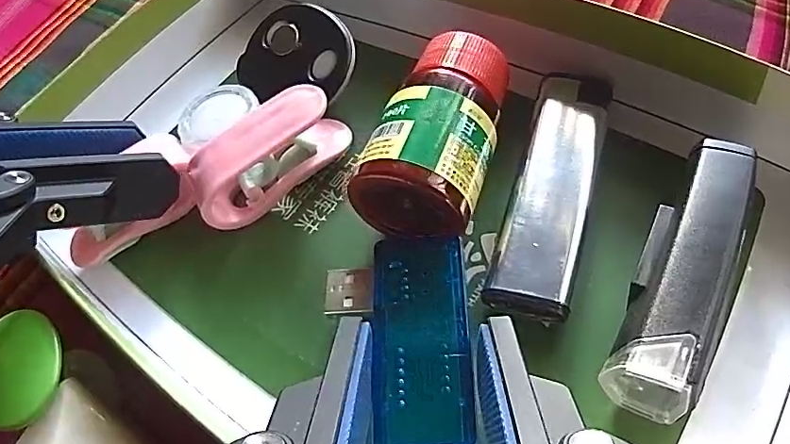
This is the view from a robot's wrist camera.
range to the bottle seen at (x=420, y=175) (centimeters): 13.2
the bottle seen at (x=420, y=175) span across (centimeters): 2.9
